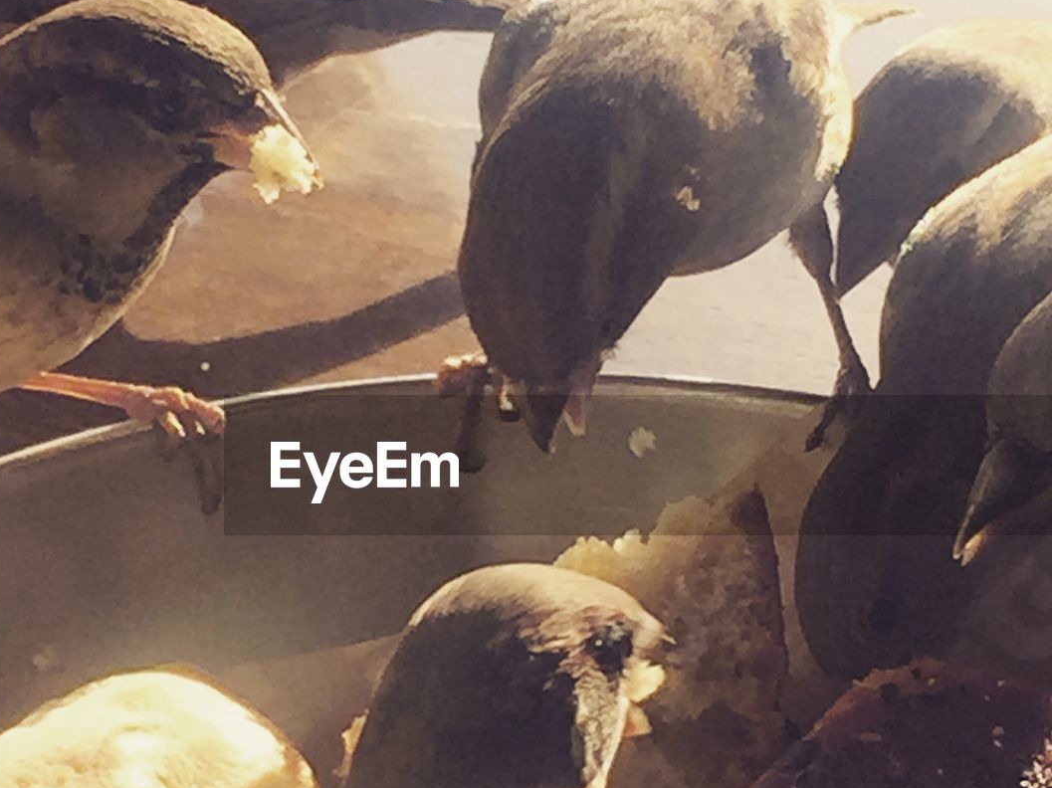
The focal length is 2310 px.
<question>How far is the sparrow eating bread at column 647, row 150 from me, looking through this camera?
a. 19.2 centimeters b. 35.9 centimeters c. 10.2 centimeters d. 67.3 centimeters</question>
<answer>b</answer>
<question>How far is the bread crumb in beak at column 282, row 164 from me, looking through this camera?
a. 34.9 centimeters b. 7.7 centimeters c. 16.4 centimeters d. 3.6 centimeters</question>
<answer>a</answer>
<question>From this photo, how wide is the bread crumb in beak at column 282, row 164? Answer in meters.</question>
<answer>0.010 meters</answer>
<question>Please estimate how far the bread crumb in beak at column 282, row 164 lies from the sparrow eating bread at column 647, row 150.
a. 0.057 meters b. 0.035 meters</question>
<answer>a</answer>
